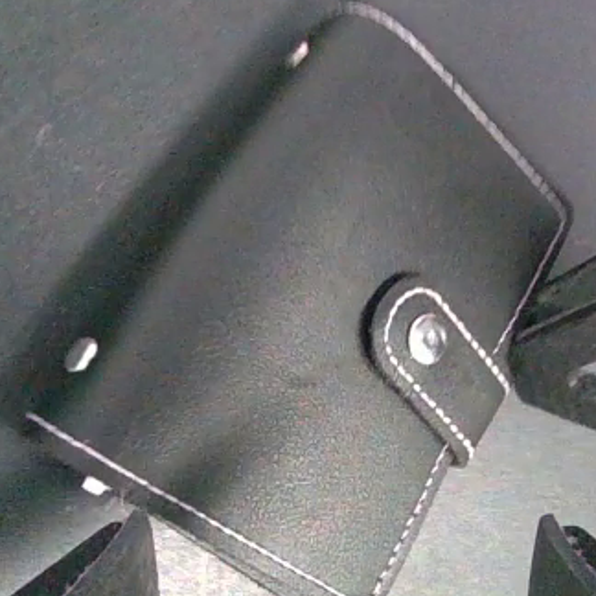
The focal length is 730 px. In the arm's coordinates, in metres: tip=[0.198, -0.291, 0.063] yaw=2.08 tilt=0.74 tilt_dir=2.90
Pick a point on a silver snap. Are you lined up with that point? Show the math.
Silver snap: pixel (425, 333)
Spot straight below the gripper: (239, 513)
Offset right in the picture ≈ 0.039 m
Offset up in the picture ≈ 0.033 m
Picture right, in the arm's axes = (cos(yaw), sin(yaw)) = (cos(2.08), sin(2.08)) = (-0.487, 0.873)
Picture up, in the arm's axes = (-sin(yaw), cos(yaw)) = (-0.873, -0.487)
Move = offset right * picture right + offset up * picture up = 0.039 * (-0.487, 0.873) + 0.033 * (-0.873, -0.487) = (-0.048, 0.018) m
New position = tip + move = (0.198, -0.291) + (-0.048, 0.018) = (0.150, -0.273) m
Distance to move = sqrt((-0.048)^2 + 0.018^2) = 0.051 m
Lined up (within 0.02 m)? 0.051 >= 0.02, so no
